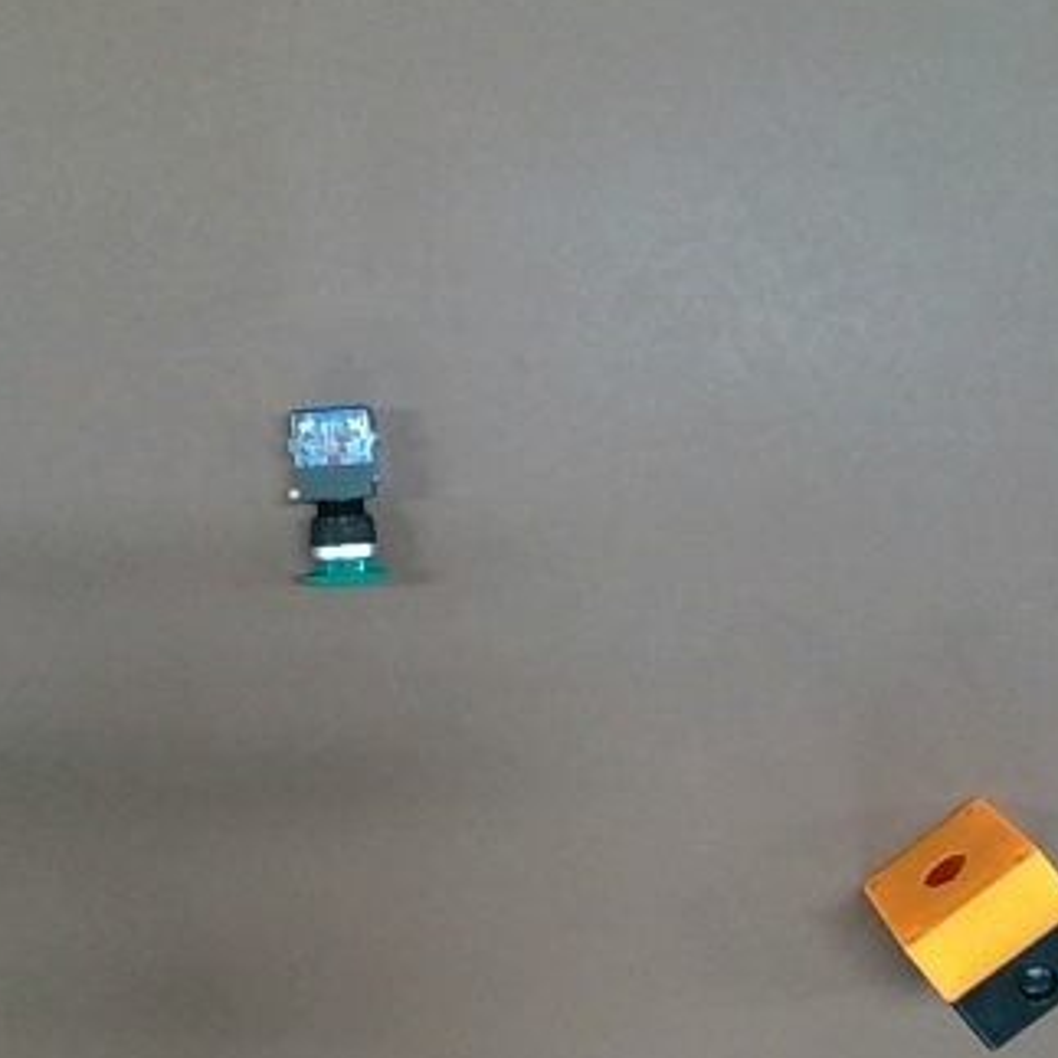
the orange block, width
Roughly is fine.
71 millimeters
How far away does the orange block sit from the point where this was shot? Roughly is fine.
549 millimeters
